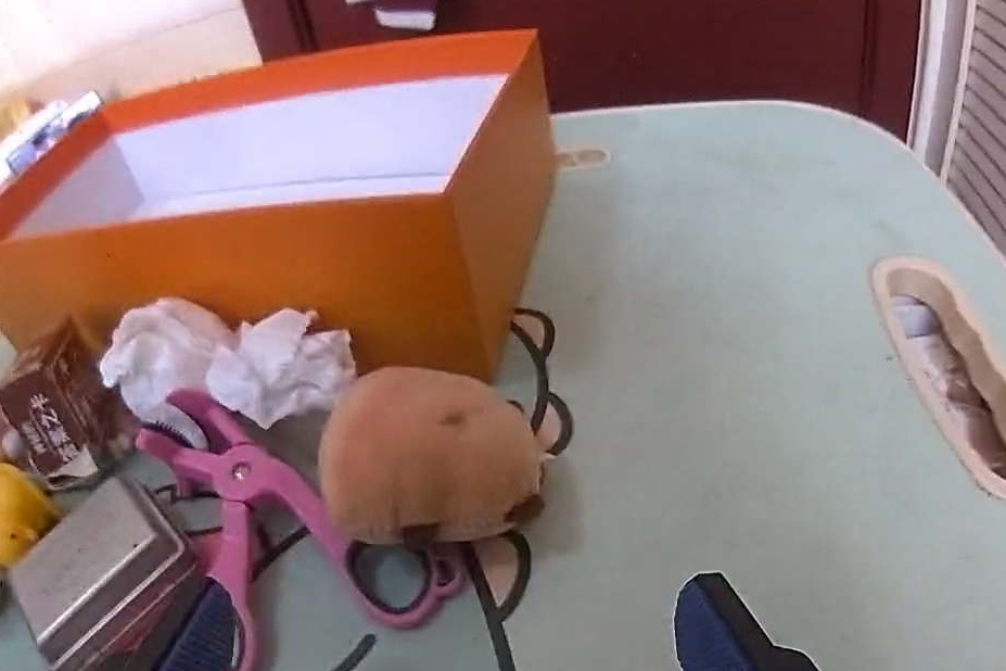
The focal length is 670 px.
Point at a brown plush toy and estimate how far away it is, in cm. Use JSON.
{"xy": [427, 465], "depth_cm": 14.9}
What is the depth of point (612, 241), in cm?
24.4
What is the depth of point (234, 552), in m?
0.167
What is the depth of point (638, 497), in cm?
16.9
